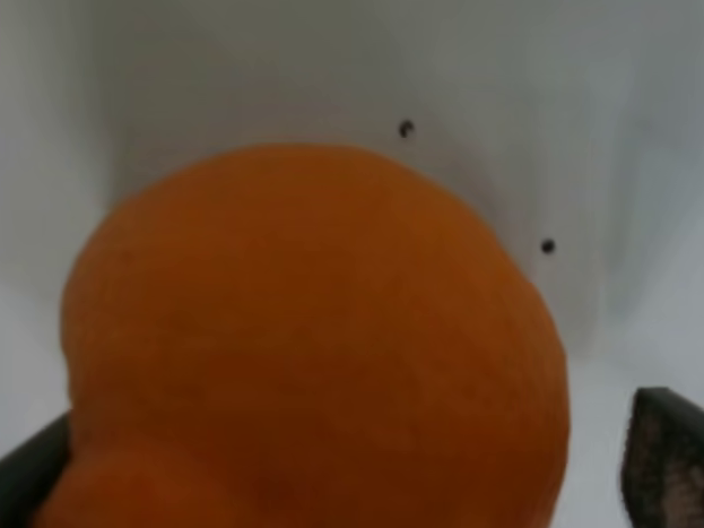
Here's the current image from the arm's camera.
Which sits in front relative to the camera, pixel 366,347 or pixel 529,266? pixel 366,347
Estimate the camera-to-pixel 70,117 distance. 0.141 m
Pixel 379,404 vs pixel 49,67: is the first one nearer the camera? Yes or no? yes
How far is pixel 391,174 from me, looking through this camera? 0.127 m
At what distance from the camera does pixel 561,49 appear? 0.135 m
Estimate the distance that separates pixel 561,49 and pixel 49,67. 0.101 m
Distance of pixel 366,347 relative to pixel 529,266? 0.064 m
